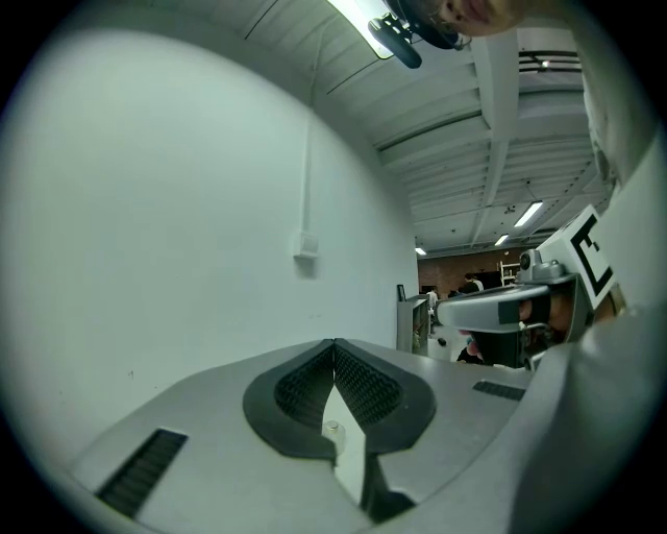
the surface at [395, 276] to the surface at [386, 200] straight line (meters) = 0.67
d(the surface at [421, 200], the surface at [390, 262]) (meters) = 1.78
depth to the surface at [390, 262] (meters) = 1.21
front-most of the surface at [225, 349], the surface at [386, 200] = surface at [225, 349]
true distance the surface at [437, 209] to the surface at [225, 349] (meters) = 3.28
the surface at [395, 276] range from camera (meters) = 1.28
